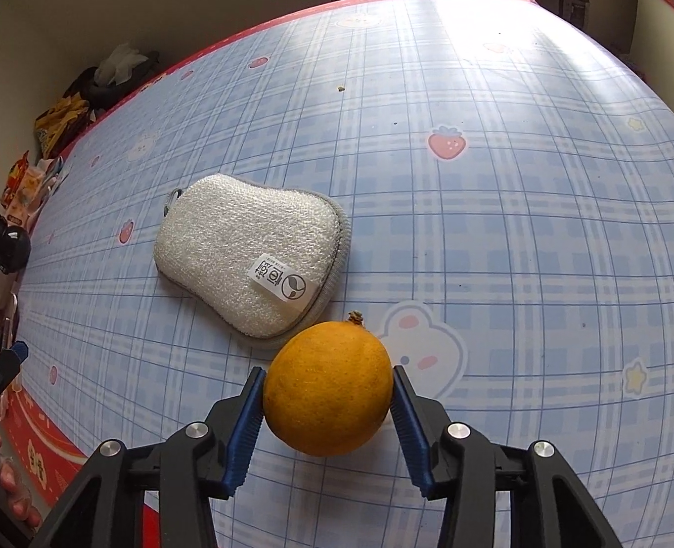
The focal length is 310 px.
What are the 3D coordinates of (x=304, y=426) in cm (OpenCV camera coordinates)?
(-1.0, 5.0, 9.1)

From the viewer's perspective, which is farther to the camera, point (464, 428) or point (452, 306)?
point (452, 306)

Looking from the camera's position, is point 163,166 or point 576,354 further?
point 163,166

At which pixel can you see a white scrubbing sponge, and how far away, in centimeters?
(250,267), 16.1 centimeters

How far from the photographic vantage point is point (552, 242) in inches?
5.32

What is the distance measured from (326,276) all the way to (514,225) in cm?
10.6

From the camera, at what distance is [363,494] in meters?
0.12

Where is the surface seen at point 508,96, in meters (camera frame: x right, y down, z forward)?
(0.133, -0.139, 0.178)

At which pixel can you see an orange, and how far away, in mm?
(329, 388), 92 mm

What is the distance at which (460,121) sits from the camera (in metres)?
0.18

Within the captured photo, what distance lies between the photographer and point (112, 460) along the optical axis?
0.05 m

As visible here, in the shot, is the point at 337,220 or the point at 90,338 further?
the point at 90,338

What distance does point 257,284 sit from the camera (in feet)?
0.51

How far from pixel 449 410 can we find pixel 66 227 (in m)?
0.57

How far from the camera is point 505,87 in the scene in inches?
7.16

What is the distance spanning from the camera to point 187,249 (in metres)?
0.19

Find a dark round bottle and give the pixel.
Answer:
[5, 248]

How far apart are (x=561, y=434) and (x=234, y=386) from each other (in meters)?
0.18

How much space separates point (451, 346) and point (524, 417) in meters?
0.05

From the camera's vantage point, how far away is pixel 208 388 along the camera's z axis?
0.543 ft

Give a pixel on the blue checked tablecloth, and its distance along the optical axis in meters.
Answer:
(524, 188), 0.150 meters
